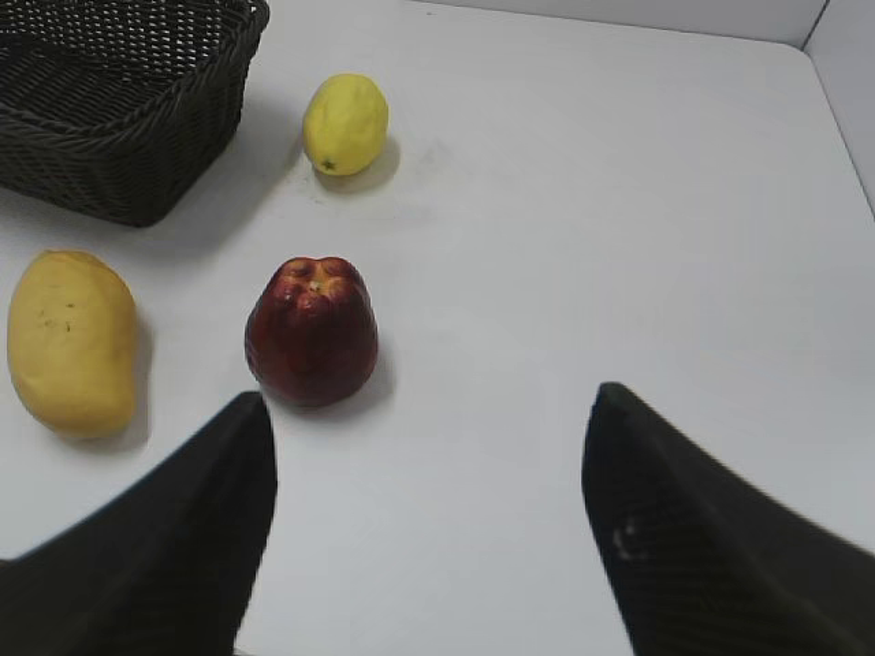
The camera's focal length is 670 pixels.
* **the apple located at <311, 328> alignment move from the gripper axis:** left by 6cm, down by 7cm
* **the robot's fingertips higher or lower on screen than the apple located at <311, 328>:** lower
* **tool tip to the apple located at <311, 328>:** 22cm
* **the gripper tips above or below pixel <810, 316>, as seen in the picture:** below
